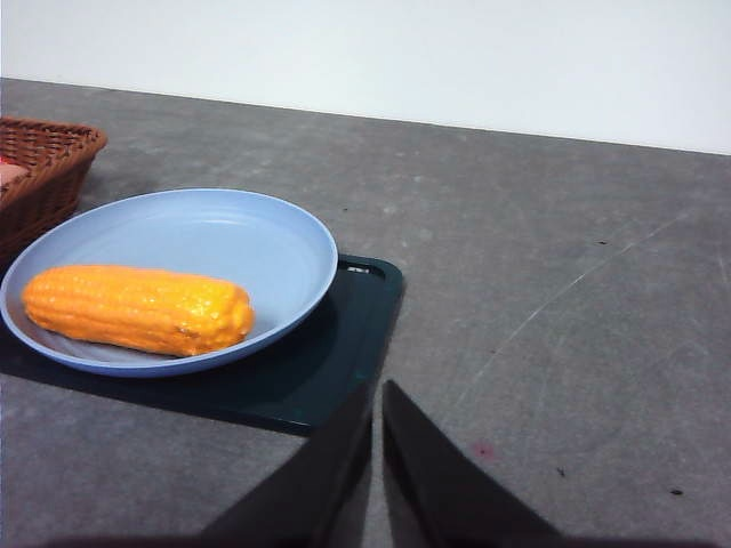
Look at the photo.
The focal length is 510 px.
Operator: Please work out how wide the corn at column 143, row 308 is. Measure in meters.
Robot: The corn at column 143, row 308: about 0.044 m.
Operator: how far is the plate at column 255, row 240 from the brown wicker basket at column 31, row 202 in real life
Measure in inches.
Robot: Somewhere around 6.1 in.
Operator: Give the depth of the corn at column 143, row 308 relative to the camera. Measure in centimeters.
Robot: Depth: 27.5 cm.
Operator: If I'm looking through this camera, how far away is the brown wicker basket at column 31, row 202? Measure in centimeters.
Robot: The depth is 36.6 cm.
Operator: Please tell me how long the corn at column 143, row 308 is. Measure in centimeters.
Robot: Approximately 13.2 cm.
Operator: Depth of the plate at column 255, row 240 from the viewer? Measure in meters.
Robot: It's roughly 0.398 m from the lens.
